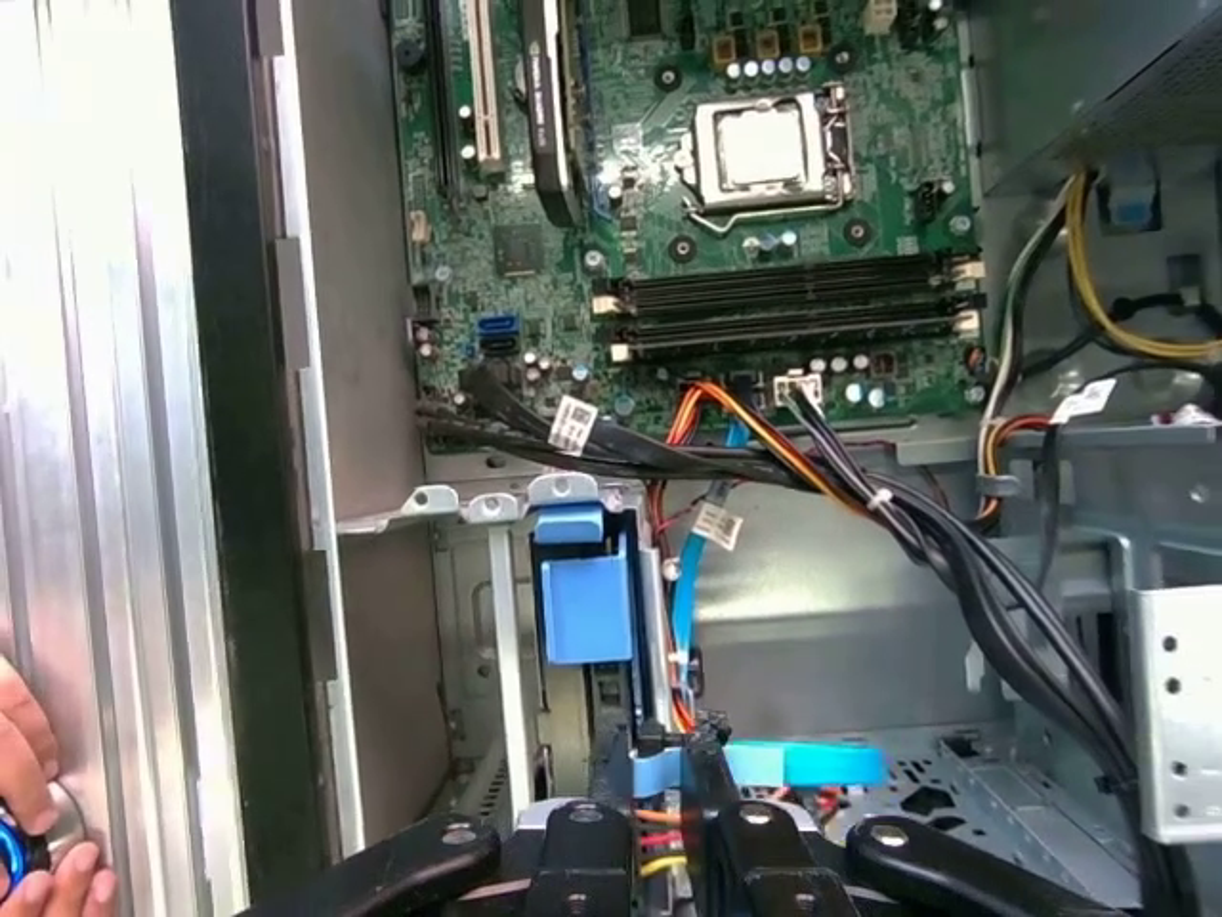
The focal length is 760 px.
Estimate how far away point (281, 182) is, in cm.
18.3
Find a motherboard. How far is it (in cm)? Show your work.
Position in the image: (663, 191)
Opposite edges: (408, 223), (972, 197)
Size in the image = sqrt((972 - 408)^2 + (223 - 197)^2) = 565 px
Physical size ≈ 24.5 cm
Depth = focal length * physical size / size in the image = 760 * 24.5 / 565 = 33.0 cm
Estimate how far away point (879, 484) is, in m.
0.274
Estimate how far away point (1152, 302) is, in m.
0.327
